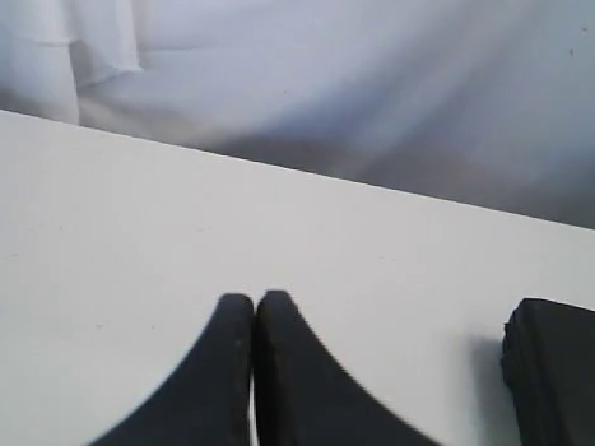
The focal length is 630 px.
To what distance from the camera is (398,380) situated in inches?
20.02

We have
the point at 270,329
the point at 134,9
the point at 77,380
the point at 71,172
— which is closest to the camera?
the point at 270,329

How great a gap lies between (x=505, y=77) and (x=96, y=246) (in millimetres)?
545

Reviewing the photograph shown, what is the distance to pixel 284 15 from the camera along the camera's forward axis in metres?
0.789

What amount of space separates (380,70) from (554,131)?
240 mm

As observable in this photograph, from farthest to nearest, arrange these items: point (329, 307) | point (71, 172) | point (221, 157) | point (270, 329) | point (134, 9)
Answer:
point (134, 9)
point (221, 157)
point (71, 172)
point (329, 307)
point (270, 329)

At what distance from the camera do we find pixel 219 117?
881 mm

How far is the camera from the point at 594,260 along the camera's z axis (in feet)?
2.250

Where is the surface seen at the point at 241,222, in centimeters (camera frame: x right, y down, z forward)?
(-5.7, -0.1, 63.8)

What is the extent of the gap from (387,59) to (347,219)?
0.253m

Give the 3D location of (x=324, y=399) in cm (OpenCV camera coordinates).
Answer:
(0.3, 2.2, 7.9)

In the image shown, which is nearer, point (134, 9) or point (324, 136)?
point (134, 9)

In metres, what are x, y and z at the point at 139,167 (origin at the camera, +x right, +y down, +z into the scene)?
(-0.177, -0.062, 0.689)

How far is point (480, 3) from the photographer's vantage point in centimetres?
75.8

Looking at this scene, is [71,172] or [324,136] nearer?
[71,172]

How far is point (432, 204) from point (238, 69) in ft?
1.042

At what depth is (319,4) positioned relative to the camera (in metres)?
0.776

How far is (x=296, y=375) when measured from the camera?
8.6cm

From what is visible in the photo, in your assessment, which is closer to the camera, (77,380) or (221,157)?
(77,380)

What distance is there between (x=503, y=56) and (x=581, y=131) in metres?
0.148

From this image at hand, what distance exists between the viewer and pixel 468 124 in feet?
2.786

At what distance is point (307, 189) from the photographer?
0.707 metres

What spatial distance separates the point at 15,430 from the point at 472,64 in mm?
654
